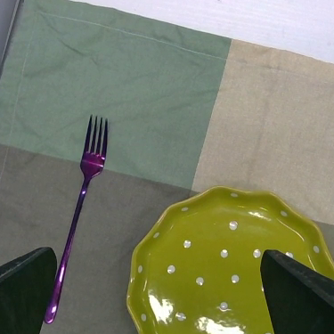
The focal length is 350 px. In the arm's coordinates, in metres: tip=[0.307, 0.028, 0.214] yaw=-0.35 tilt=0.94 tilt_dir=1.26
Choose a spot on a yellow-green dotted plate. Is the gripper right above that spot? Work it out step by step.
Yellow-green dotted plate: at (228, 299)
Going straight down, the gripper lands at: (174, 244)
Offset right in the image ≈ 0.052 m
Offset up in the image ≈ -0.052 m
Image right, in the arm's axes = (cos(yaw), sin(yaw)) = (cos(-0.35), sin(-0.35)) = (0.939, -0.343)
Image up, in the arm's axes = (-sin(yaw), cos(yaw)) = (0.343, 0.939)
Move = offset right × image right + offset up × image up = 0.052 × (0.939, -0.343) + (-0.052) × (0.343, 0.939) = (0.031, -0.067) m
Target = tip + move = (0.307, 0.028) + (0.031, -0.067) = (0.338, -0.039) m
Length of the move = √(0.031² + (-0.067)²) = 0.074 m
Lined up (within 0.02 m)? 0.074 ≥ 0.02, so no
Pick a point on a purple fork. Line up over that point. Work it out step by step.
Purple fork: at (92, 163)
Going straight down, the gripper lands at: (174, 244)
Offset right in the image ≈ -0.082 m
Offset up in the image ≈ 0.080 m
Image right, in the arm's axes = (cos(yaw), sin(yaw)) = (cos(-0.35), sin(-0.35)) = (0.939, -0.343)
Image up, in the arm's axes = (-sin(yaw), cos(yaw)) = (0.343, 0.939)
Move = offset right × image right + offset up × image up = -0.082 × (0.939, -0.343) + 0.080 × (0.343, 0.939) = (-0.050, 0.103) m
Target = tip + move = (0.307, 0.028) + (-0.050, 0.103) = (0.257, 0.131) m
Length of the move = √((-0.050)² + 0.103²) = 0.114 m
Lined up before moving (within 0.02 m)? 0.114 ≥ 0.02, so no
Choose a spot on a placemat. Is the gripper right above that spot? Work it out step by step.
Placemat: at (140, 94)
Going straight down, the gripper lands at: (174, 244)
Offset right in the image ≈ -0.035 m
Offset up in the image ≈ 0.148 m
Image right, in the arm's axes = (cos(yaw), sin(yaw)) = (cos(-0.35), sin(-0.35)) = (0.939, -0.343)
Image up, in the arm's axes = (-sin(yaw), cos(yaw)) = (0.343, 0.939)
Move = offset right × image right + offset up × image up = -0.035 × (0.939, -0.343) + 0.148 × (0.343, 0.939) = (0.018, 0.151) m
Target = tip + move = (0.307, 0.028) + (0.018, 0.151) = (0.325, 0.179) m
Length of the move = √(0.018² + 0.151²) = 0.152 m
Lined up (within 0.02 m)? 0.152 ≥ 0.02, so no
